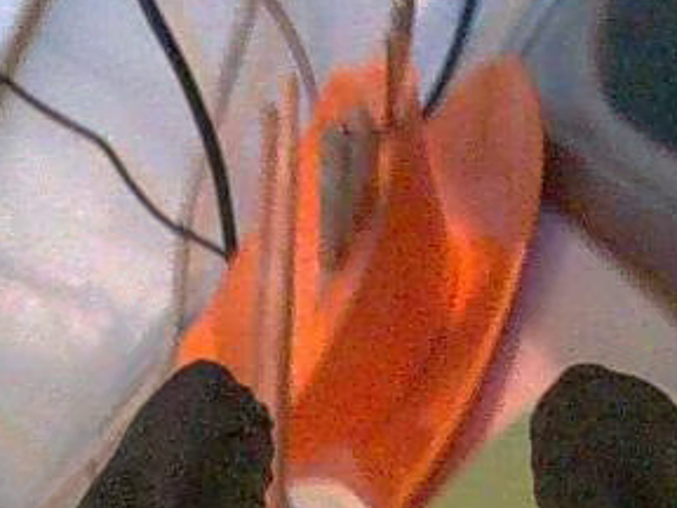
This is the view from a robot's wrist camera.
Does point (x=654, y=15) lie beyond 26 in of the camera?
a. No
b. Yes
a
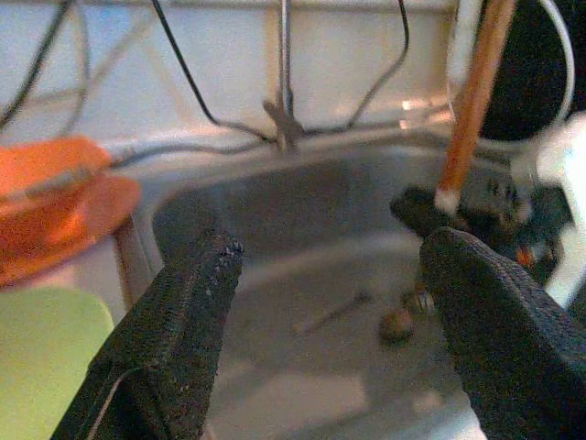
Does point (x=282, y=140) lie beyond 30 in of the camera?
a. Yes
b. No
b
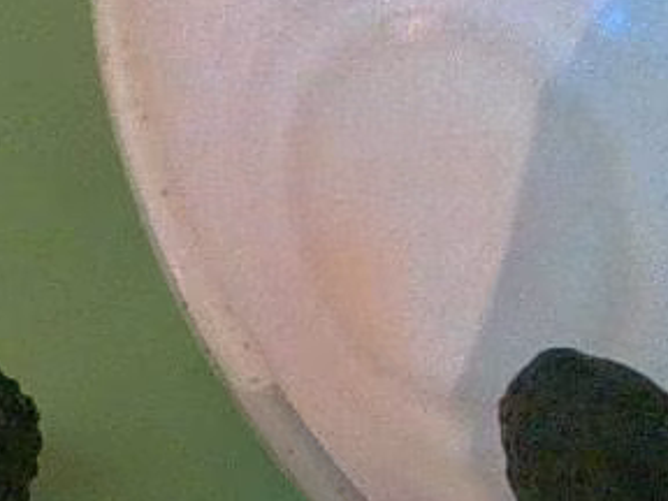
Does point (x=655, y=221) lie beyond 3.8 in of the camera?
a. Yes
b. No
a
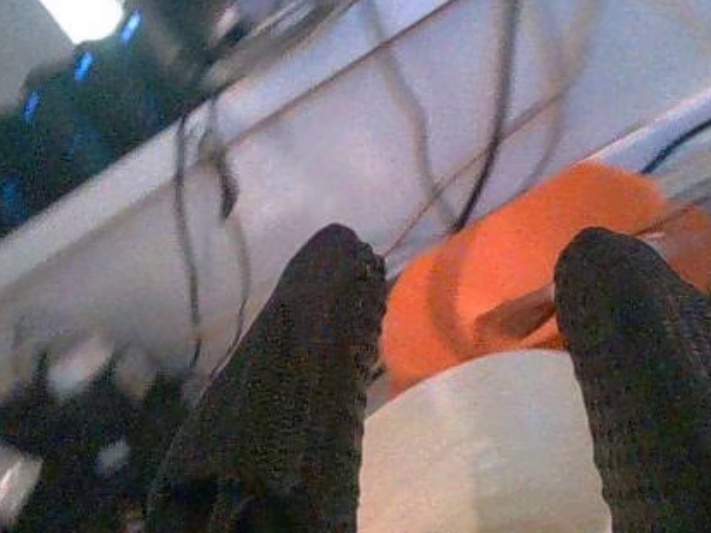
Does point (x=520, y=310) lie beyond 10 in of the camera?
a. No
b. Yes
b
